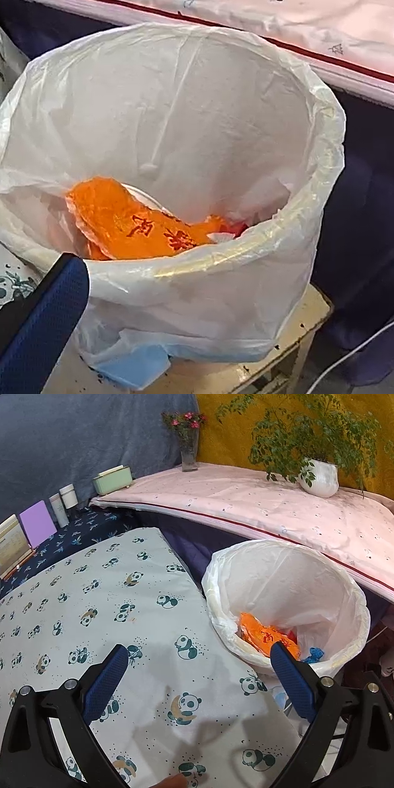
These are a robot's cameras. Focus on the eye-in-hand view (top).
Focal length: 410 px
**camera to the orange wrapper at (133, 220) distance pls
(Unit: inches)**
Roughly 13.8 inches.

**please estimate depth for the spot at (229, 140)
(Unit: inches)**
Approximately 15.9 inches.

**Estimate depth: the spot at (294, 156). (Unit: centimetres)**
32.5 centimetres or so.

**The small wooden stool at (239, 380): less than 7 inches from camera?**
No.

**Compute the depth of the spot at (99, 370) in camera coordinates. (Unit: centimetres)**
Around 23.8 centimetres.

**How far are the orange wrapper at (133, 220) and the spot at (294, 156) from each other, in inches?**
The distance is about 5.7 inches.

